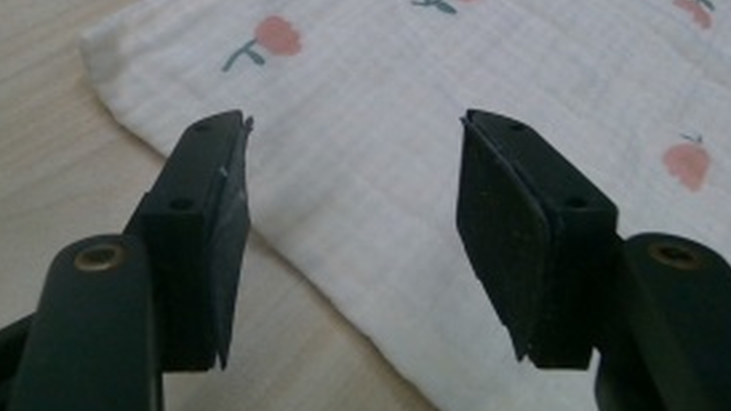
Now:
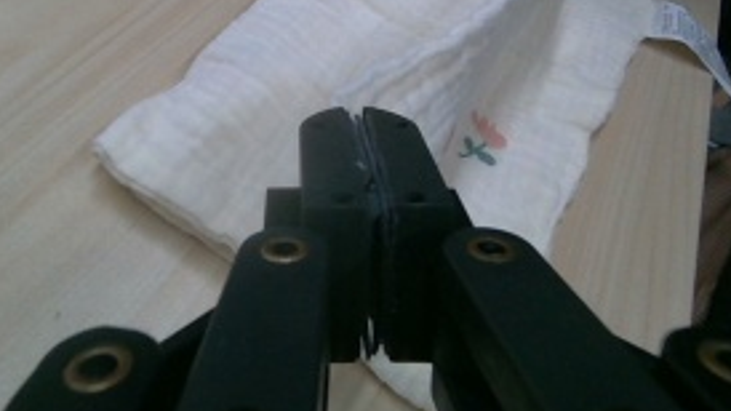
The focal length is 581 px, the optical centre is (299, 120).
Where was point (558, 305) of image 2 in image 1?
on the gripper
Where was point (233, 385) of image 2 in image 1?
on the gripper
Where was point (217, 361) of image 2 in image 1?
on the gripper
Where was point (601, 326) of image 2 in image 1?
on the gripper
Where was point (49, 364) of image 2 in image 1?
on the gripper
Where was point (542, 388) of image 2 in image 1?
on the gripper
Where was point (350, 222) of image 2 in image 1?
on the gripper
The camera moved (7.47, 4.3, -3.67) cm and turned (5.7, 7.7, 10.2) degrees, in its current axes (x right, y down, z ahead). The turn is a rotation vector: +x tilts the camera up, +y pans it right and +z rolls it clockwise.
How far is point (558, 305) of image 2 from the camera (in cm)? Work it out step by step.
Same point in image 1: it moves with the camera, so can't triangulate
Depth: about 6.1 cm
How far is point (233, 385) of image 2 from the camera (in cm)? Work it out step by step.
Same point in image 1: it moves with the camera, so can't triangulate
Depth: about 5.2 cm
